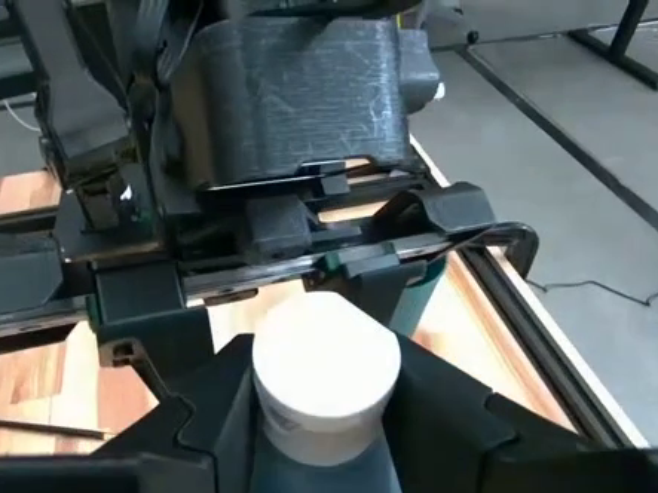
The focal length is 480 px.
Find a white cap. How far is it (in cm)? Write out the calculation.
Location: (324, 348)
Endpoints: (326, 293), (326, 465)
Apparent span = 465 - 293 = 172 px
True span: about 3.2 cm
Depth = focal length * true span / apparent span = 480 * 3.2 / 172 = 8.9 cm
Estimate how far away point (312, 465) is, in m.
0.092
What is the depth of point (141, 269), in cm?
14.0
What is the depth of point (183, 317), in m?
0.134
